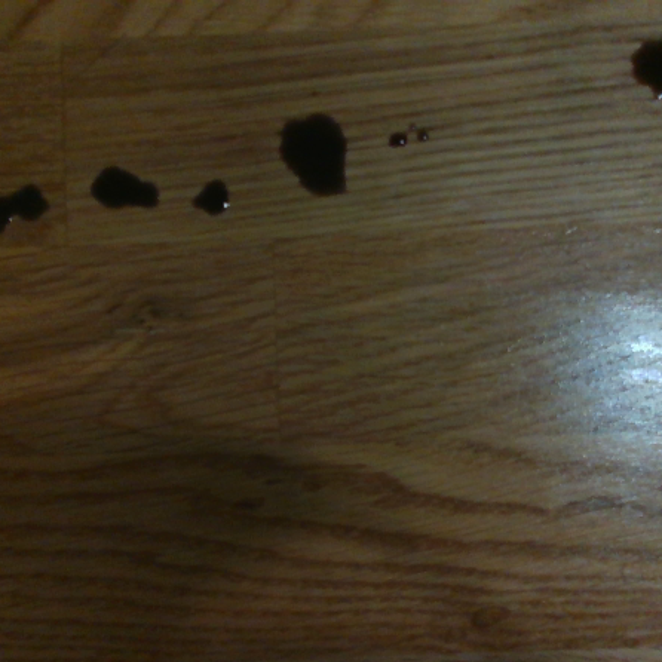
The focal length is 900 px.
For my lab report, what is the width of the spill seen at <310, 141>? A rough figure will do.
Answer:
16 mm
